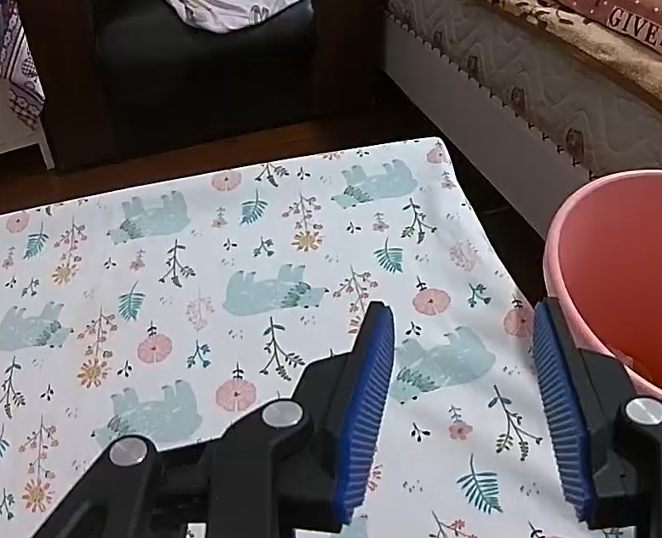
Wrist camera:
Guess how far the surface at 499,32 is from the lens. In metres, please. Return JSON.
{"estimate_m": 0.812}
Distance of the surface at 172,247 from the lens in metres? Return JSON.
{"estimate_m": 0.363}
Tell me the distance from the viewpoint to the surface at 551,105. In metres, please. Return JSON.
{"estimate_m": 0.740}
How far off is the surface at 561,80 from the surface at 551,105 in metres? Return JSON.
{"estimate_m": 0.050}
